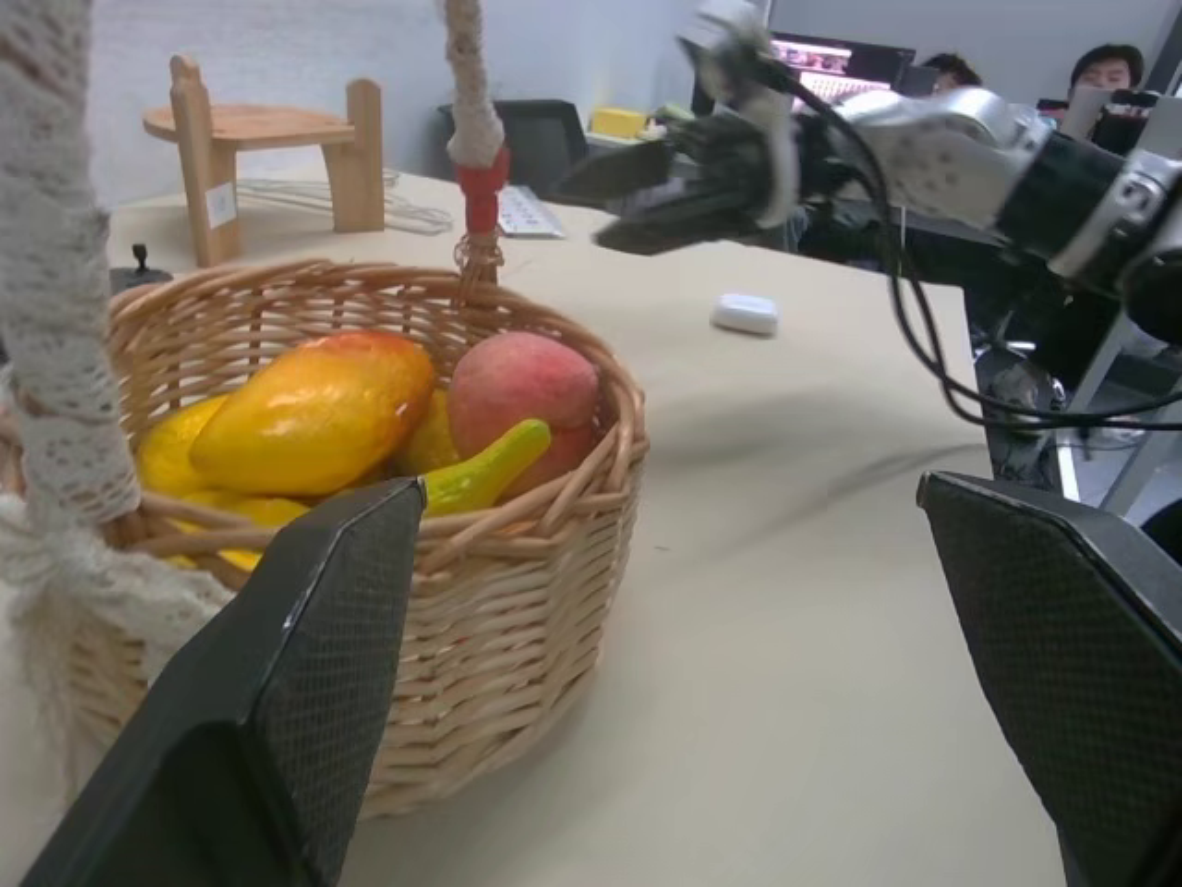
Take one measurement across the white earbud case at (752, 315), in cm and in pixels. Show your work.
Physical size ≈ 5.3 cm
Opposite edges: (713, 310), (779, 319)
Apparent size = √((779 − 713)² + (319 − 310)²) = 67 px
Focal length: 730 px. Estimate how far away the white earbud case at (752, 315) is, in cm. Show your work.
Depth = focal length × physical size / apparent size = 730 × 5.3 / 67 = 57.7 cm
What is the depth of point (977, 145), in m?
0.353
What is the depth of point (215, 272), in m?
0.297
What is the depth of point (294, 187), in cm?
78.3
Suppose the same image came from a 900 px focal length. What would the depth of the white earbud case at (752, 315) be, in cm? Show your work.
Depth = focal length × physical size / apparent size = 900 × 5.3 / 67 = 71.2 cm
